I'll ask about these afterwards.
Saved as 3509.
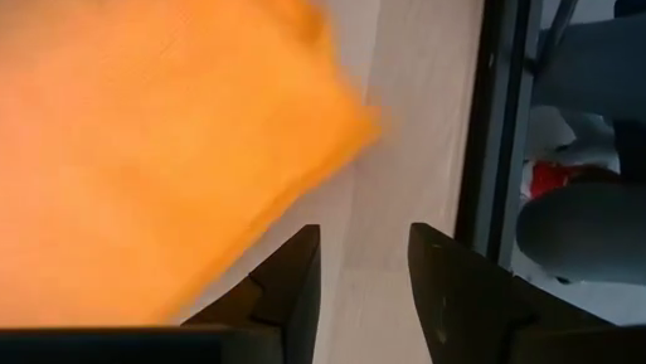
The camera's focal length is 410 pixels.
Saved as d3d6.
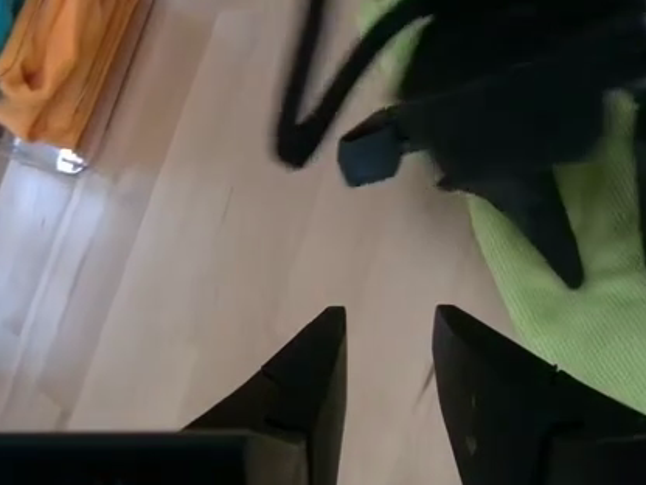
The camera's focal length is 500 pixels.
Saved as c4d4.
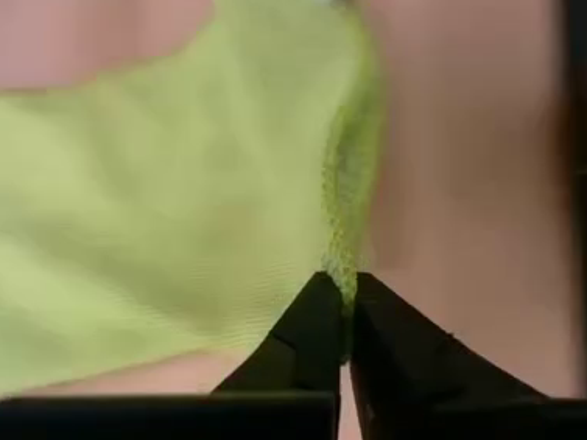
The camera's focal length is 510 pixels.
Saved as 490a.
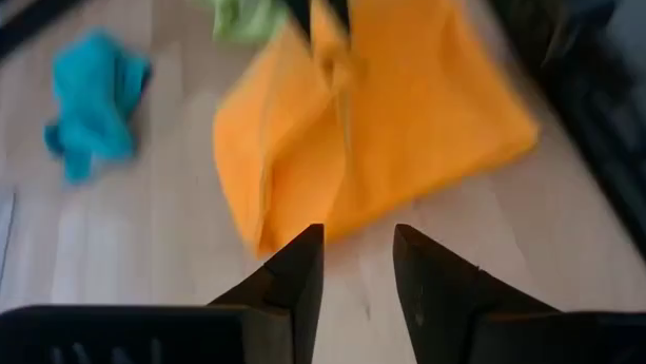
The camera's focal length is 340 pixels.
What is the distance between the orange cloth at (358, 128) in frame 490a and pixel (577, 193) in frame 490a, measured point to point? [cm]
14 cm

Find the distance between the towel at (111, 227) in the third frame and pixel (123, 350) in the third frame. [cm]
6 cm

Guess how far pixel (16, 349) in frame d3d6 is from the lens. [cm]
41 cm

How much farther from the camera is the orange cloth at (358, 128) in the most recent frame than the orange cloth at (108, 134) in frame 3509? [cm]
9 cm

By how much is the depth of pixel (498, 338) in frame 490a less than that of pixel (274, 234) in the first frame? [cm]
11 cm

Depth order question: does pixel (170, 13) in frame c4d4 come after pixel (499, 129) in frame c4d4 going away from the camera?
yep

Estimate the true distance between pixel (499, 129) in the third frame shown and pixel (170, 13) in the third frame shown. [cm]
17 cm

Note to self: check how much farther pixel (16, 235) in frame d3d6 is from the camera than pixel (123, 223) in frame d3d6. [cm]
7 cm

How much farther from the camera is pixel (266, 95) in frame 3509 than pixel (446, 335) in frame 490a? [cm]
9 cm

